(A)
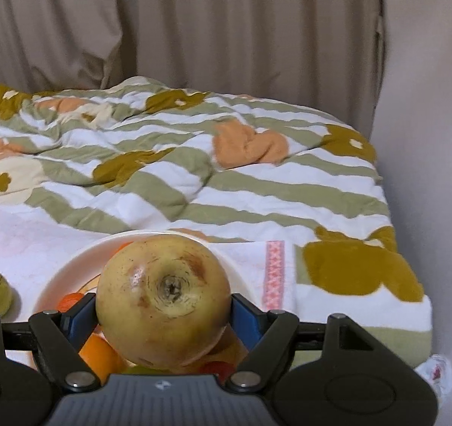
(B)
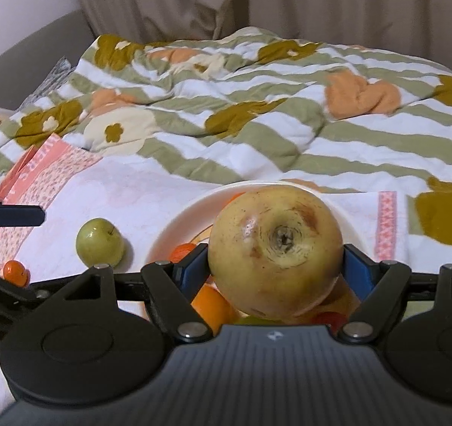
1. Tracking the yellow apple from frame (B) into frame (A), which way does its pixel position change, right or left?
Left
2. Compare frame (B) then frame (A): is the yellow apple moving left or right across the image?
Left
